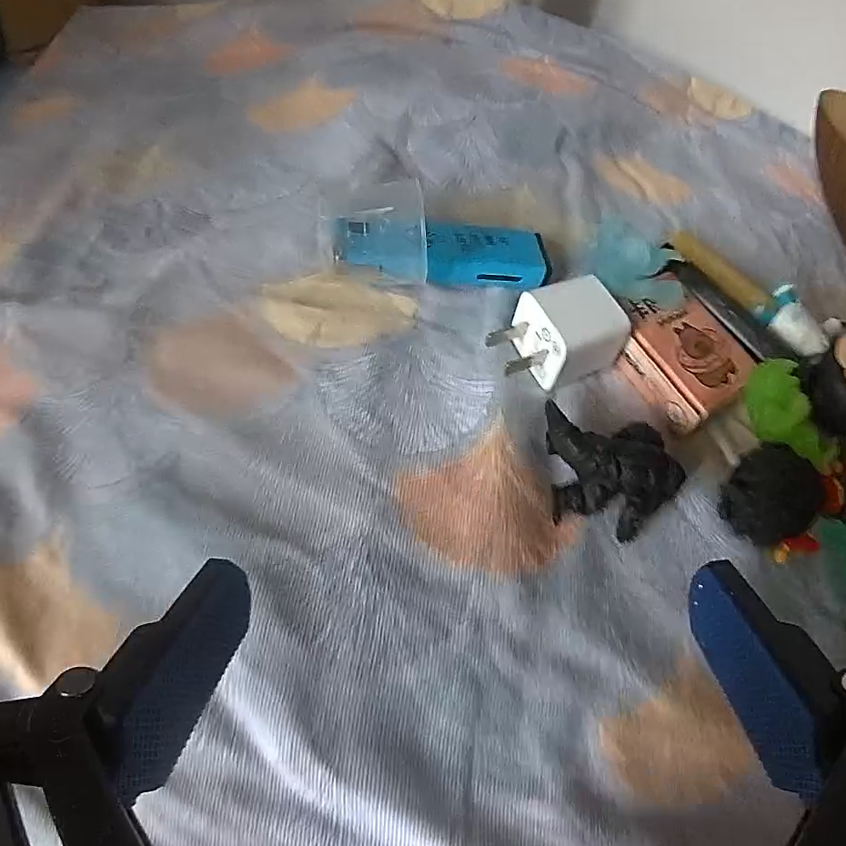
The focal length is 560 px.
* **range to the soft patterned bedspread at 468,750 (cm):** 12.1
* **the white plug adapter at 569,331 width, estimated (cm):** 3.7
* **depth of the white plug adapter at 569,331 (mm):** 167
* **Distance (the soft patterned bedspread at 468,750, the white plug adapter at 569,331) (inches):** 4.8
